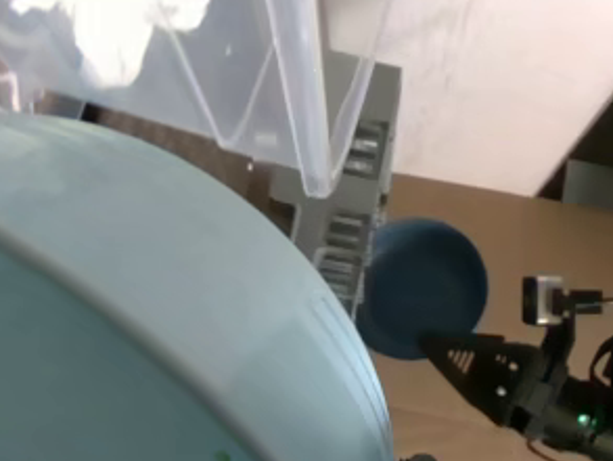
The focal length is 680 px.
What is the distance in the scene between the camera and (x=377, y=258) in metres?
0.960

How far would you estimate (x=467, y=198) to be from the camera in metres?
1.198

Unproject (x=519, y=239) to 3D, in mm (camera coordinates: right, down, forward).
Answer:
(377, 16, 1166)

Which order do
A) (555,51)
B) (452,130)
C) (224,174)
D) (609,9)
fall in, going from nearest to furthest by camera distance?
1. (224,174)
2. (609,9)
3. (555,51)
4. (452,130)

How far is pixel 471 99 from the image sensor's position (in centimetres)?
90.6

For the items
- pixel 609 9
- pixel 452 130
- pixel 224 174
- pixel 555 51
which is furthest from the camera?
pixel 452 130

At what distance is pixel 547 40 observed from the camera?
74.2 cm

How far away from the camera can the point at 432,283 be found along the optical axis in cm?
94.4

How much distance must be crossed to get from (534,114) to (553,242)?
326mm

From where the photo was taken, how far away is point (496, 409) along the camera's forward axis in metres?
0.496

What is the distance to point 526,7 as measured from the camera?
2.265ft

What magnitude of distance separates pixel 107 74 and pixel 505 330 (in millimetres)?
1010

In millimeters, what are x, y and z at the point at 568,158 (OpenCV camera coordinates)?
(410, -113, 1029)

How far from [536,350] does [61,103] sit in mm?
390

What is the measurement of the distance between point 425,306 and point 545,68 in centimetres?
35.4

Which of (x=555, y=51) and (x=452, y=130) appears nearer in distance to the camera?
(x=555, y=51)

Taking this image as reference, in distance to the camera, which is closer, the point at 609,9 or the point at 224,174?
the point at 224,174

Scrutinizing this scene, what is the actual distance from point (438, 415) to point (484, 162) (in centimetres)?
42.7

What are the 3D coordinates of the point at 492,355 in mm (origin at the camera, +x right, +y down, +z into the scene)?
(149, 100, 529)

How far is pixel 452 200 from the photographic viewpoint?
119.9 centimetres

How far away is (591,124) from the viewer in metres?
0.914

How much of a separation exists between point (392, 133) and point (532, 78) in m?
0.275
